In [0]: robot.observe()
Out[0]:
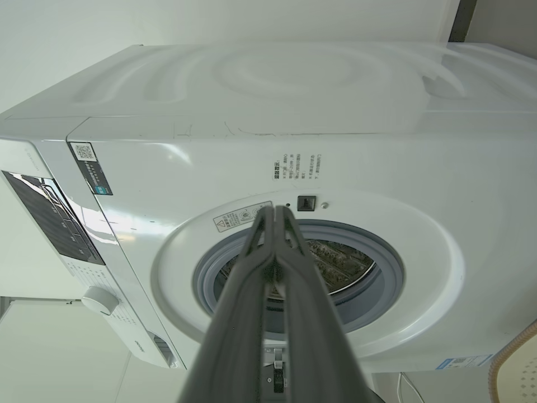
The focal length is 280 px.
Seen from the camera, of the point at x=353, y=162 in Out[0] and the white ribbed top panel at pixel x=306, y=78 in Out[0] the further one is the white ribbed top panel at pixel x=306, y=78 in Out[0].
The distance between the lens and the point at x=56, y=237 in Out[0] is 38 cm.
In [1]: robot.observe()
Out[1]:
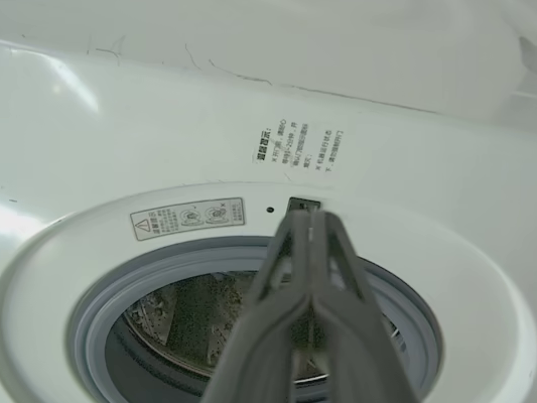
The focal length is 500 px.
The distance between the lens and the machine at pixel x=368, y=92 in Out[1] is 28 cm.
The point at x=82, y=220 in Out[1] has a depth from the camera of 36 cm.
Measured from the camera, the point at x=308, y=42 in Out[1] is 33 cm away.
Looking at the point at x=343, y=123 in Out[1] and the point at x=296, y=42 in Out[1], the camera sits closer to the point at x=343, y=123 in Out[1].
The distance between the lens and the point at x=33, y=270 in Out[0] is 120 cm.
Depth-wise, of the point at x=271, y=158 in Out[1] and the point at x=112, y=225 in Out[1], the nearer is the point at x=271, y=158 in Out[1].
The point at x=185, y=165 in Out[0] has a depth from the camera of 28 cm.
